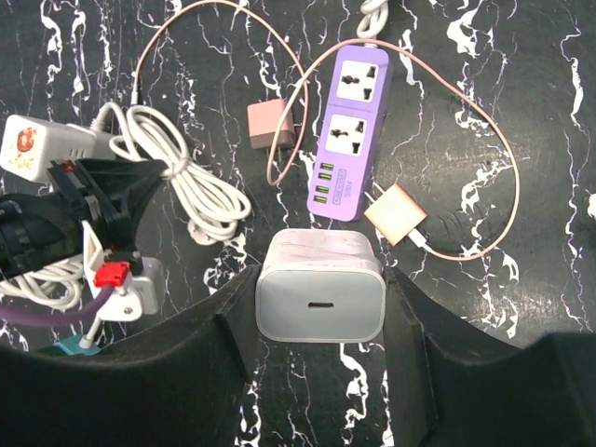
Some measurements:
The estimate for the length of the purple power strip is 158mm.
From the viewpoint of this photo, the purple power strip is 376mm away.
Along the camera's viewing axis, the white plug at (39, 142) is 387mm out.
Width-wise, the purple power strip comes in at 51mm.
